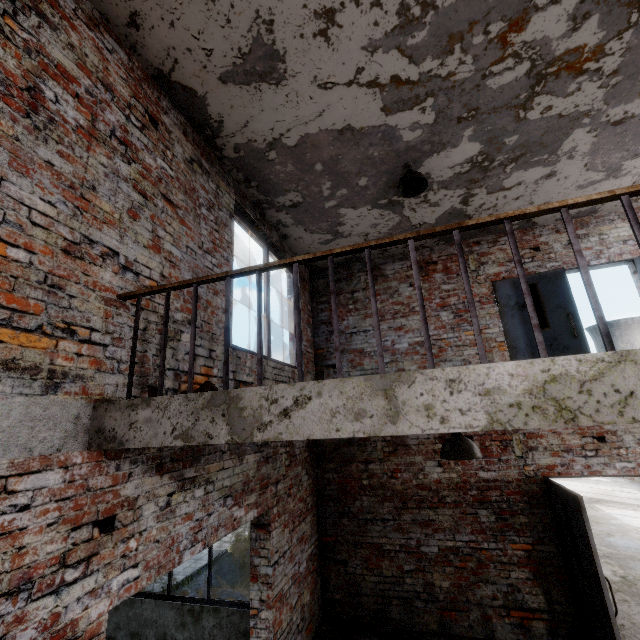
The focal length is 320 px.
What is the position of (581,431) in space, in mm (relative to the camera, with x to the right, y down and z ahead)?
(4175, 1780, 5109)

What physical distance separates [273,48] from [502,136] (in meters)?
3.09

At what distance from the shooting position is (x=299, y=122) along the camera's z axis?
384 cm

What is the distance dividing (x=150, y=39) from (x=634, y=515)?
49.4ft

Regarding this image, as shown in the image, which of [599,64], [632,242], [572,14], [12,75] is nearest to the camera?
[12,75]

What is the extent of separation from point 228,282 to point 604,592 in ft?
17.8

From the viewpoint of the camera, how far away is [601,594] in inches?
149

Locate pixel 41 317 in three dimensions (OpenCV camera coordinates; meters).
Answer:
(-1.70, -0.02, 1.95)

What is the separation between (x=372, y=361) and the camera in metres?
6.69

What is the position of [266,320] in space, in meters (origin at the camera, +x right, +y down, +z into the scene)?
(-0.89, 0.01, 5.34)

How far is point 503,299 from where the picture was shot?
622 cm

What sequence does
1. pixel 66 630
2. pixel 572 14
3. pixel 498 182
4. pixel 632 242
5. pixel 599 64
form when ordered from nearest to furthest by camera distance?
pixel 66 630 < pixel 572 14 < pixel 599 64 < pixel 498 182 < pixel 632 242

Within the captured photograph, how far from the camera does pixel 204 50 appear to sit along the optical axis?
304cm

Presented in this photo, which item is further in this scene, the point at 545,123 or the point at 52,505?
the point at 545,123

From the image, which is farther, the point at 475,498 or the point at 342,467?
the point at 342,467

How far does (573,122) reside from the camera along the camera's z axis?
4.09 meters

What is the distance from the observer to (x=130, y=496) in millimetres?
2346

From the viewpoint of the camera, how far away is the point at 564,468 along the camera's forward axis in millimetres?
5051

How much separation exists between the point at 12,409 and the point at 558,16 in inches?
206

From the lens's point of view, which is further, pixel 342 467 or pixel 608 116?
pixel 342 467

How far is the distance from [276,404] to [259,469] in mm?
2834

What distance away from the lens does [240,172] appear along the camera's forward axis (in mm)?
4543

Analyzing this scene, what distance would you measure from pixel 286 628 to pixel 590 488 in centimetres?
1412
